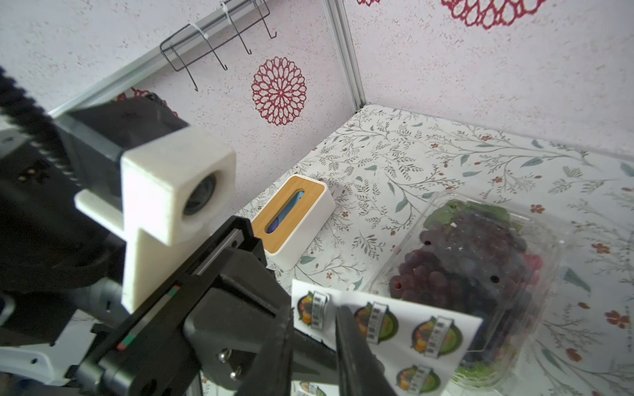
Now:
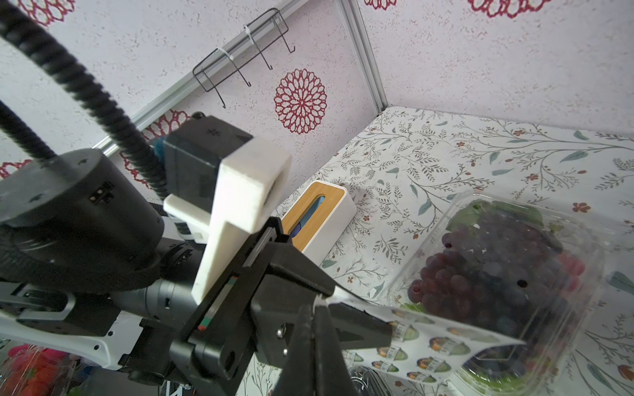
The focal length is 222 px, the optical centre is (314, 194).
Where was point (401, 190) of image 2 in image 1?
[379, 187]
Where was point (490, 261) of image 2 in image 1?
[466, 258]
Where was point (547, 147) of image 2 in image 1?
[509, 153]
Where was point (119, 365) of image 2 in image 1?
[66, 379]
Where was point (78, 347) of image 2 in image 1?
[10, 362]
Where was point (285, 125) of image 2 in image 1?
[263, 115]
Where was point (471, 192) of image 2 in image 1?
[446, 192]
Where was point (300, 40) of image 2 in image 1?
[281, 26]
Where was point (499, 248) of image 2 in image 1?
[473, 246]
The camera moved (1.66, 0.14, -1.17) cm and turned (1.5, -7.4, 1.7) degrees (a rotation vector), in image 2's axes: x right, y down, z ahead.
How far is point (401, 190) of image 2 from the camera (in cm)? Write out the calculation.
Same point in image 1: (379, 187)
Lens distortion: small
Without the rotation = (379, 187) rotated by (-1.5, 7.4, -1.7) degrees = (411, 190)
Parallax in x = 411 - 401 = 10 px
Pixels from centre = 411 - 314 = 97 px
Depth = (focal length × move right - pixels from centre × move ahead) / parallax = (222 × 1.66 - 97 × (-1.17)) / 10 = (368.52 - (-113.49)) / 10 = 482.01 / 10 = 48.2 cm
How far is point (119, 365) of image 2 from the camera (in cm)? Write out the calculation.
Same point in image 1: (66, 379)
Lens distortion: small, but non-square pixels can throw off triangulation
Depth ≈ 31.8 cm
